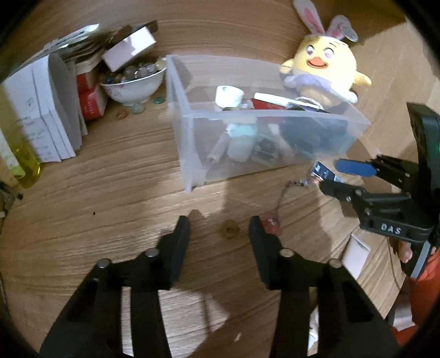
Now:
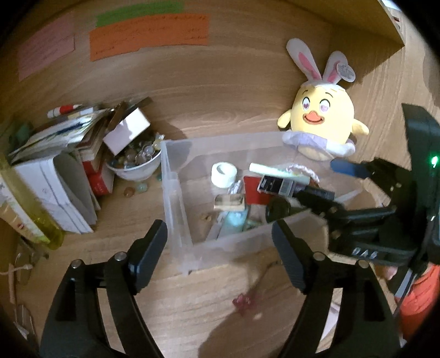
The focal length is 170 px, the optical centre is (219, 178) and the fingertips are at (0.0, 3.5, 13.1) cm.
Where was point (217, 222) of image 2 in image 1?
[226, 133]
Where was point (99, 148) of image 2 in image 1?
[97, 63]
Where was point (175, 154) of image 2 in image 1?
[182, 67]
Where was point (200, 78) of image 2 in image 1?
[208, 14]
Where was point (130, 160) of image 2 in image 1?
[129, 75]
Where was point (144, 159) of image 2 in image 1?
[145, 73]
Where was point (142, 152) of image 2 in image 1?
[144, 68]
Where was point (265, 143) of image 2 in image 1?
[272, 74]
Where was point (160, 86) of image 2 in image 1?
[166, 16]
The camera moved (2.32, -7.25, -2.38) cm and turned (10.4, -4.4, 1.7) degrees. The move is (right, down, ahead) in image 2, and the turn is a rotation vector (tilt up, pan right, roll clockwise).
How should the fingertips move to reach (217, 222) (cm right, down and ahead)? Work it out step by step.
Match in image 1: (226, 133)
Lens distortion: small
Corrected for the turn = (226, 133) rotated by (-10.4, 4.4, -1.7) degrees = (238, 164)
Parallax in y = 164 − 222 = -58 px
Pixels from centre = 164 − 178 = -14 px
Depth = (focal length × move down − pixels from centre × move ahead) ÷ parallax = (170 × (-7.25) − (-14) × (-2.38)) ÷ (-58) = (-1232.5 − 33.32) ÷ (-58) = -1265.82 ÷ (-58) = 21.8 cm
Right of the camera ≈ -0.3 cm
Down from the camera ≈ 5.8 cm
From the fingertips = (right, down, depth) − fingertips = (-0.3, 5.8, 21.8) − (0.0, 3.5, 13.1) = (-0.3, 2.3, 8.7) cm
If I closed now, would that point be between the fingertips? no
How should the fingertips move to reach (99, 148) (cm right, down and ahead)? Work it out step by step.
Match in image 1: (97, 63)
Lens distortion: too large to triangulate
Depth by eye ≈ 20.1 cm
Right of the camera ≈ -17.8 cm
Down from the camera ≈ -4.5 cm
From the fingertips = (right, down, depth) − fingertips = (-17.8, -4.5, 20.1) − (0.0, 3.5, 13.1) = (-17.8, -8.0, 7.0) cm
If I closed now, would that point be between the fingertips? no
